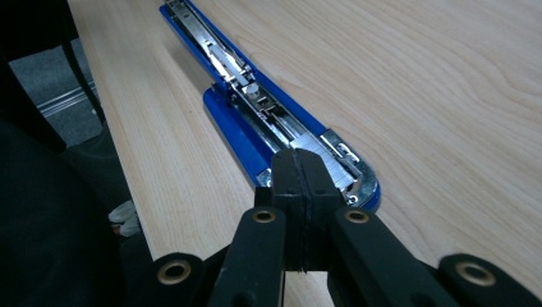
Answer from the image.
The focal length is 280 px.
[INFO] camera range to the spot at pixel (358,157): 151 mm
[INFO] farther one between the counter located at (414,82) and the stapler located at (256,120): the counter
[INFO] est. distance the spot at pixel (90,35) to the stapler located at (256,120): 234 mm
